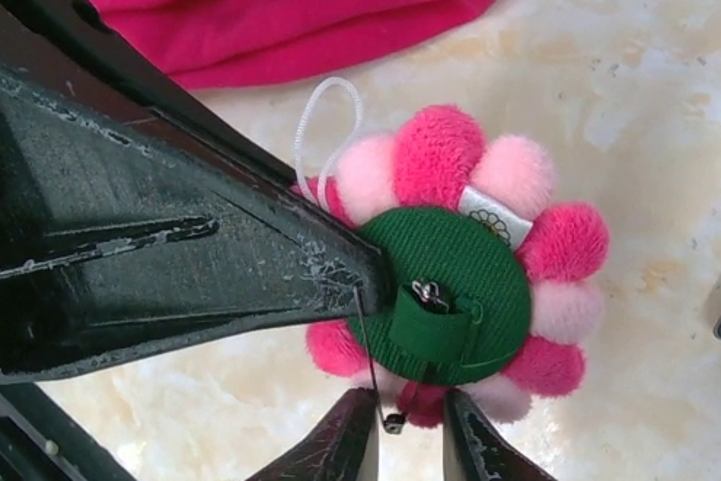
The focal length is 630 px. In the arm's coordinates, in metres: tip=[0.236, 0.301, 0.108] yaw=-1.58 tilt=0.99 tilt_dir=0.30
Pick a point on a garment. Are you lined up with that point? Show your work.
Garment: at (239, 22)
Going straight down, the gripper lands at: (406, 398)
Error right in the image ≈ -0.106 m
Error up in the image ≈ 0.144 m
Image right, in the arm's axes = (cos(yaw), sin(yaw)) = (cos(-1.58), sin(-1.58)) = (-0.009, -1.000)
Image up, in the arm's axes = (-sin(yaw), cos(yaw)) = (1.000, -0.009)
Move = error right × image right + error up × image up = -0.106 × (-0.009, -1.000) + 0.144 × (1.000, -0.009) = (0.145, 0.105) m
New position = tip + move = (0.236, 0.301) + (0.145, 0.105) = (0.381, 0.406) m
Length of the move = √(0.145² + 0.105²) = 0.179 m
Lined up (within 0.02 m)? 0.179 ≥ 0.02, so no
